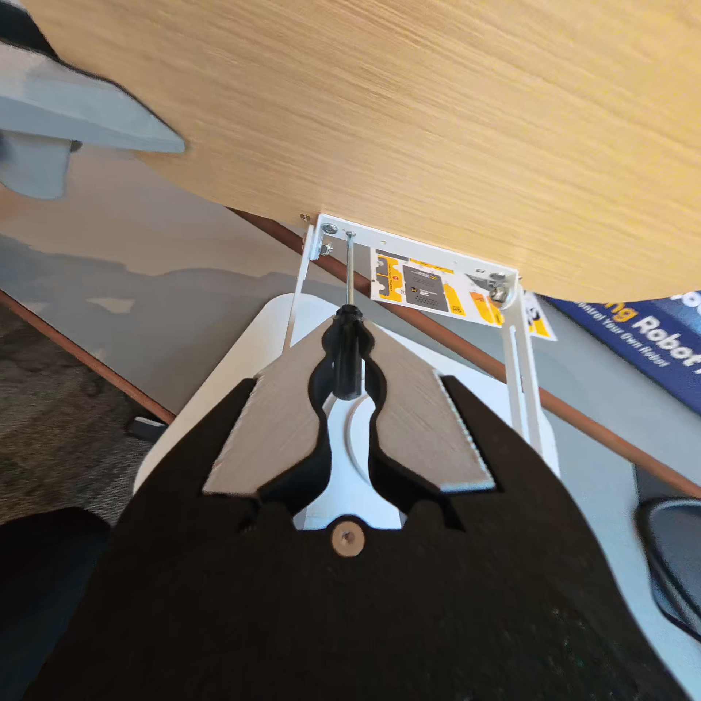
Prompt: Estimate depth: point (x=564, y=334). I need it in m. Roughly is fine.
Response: 0.30 m.

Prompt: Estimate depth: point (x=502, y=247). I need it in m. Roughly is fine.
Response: 0.18 m.

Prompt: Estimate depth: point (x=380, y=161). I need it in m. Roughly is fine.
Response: 0.13 m.

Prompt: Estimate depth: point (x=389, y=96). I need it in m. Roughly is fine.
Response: 0.10 m.

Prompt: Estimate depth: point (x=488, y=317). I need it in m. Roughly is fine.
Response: 0.28 m.

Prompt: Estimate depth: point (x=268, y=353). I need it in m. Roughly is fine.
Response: 0.19 m.

